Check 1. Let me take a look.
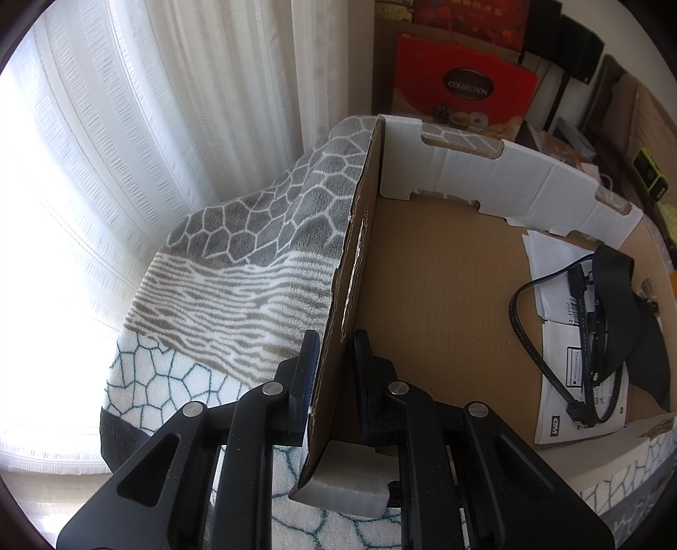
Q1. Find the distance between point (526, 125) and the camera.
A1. 48.9 cm

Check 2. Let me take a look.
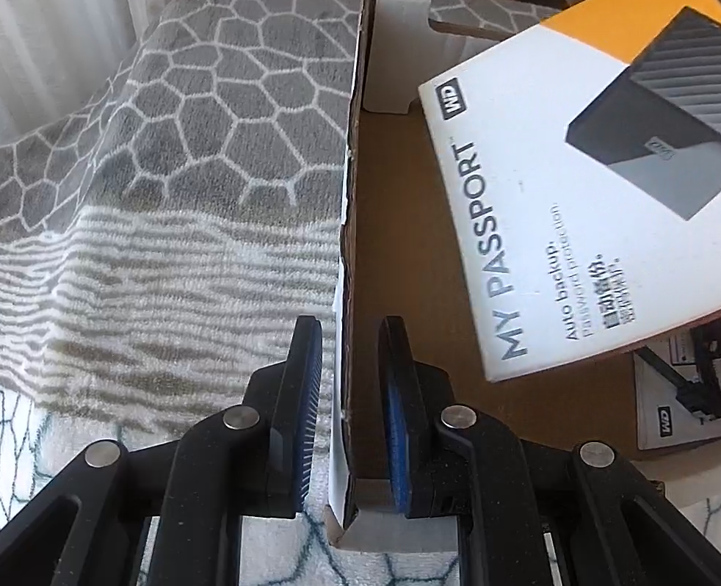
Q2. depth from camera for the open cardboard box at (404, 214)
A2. 17.6 cm

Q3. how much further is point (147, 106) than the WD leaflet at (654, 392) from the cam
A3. 4.0 cm

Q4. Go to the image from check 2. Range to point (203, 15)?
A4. 22.2 cm

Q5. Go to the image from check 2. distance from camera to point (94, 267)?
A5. 16.2 cm

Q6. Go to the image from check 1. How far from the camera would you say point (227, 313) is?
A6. 19.4 cm

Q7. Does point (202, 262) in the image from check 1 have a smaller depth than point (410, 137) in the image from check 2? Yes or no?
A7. no

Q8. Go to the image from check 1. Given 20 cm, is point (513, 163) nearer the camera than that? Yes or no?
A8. yes

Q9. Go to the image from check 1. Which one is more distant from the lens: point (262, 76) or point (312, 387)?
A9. point (262, 76)

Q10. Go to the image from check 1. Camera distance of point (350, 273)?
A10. 9.8 cm

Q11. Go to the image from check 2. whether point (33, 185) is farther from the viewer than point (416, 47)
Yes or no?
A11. yes

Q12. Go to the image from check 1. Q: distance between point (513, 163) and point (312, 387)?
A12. 16.9 cm

